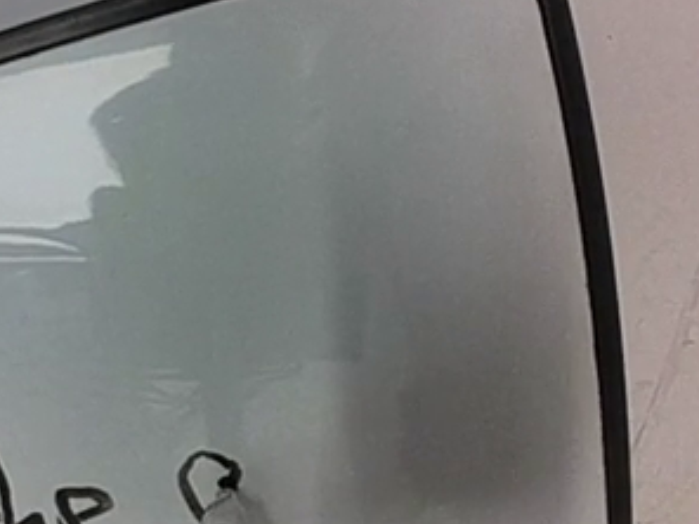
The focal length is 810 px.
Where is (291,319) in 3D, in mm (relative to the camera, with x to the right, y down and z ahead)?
(-10, 11, 148)

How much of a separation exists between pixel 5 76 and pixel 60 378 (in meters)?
0.058

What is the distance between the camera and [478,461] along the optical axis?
0.160 metres

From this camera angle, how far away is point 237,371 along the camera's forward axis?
0.492ft

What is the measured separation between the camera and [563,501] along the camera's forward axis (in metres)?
0.166

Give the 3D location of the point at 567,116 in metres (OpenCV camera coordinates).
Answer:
(0.040, -0.025, 0.143)

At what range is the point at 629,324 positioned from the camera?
0.999ft

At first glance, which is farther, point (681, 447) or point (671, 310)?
point (671, 310)

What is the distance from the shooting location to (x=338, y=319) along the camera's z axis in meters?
0.149

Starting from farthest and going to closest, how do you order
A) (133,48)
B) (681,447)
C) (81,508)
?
(681,447) → (81,508) → (133,48)

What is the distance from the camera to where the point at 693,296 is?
30.8 cm

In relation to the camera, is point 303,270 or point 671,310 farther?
point 671,310

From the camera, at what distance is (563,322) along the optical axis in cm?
15.4

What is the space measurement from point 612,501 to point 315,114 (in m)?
0.104

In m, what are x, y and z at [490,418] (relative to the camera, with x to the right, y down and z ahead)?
(0.028, 0.031, 0.158)

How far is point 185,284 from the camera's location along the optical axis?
0.474 ft

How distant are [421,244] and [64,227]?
0.211 feet

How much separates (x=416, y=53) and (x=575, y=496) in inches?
3.82

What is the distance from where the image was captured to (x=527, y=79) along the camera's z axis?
141 mm

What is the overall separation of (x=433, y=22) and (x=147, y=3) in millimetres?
49

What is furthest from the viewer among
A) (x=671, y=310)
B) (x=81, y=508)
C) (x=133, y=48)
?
(x=671, y=310)

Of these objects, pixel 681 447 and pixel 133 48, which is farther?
pixel 681 447

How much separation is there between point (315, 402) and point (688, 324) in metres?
0.202
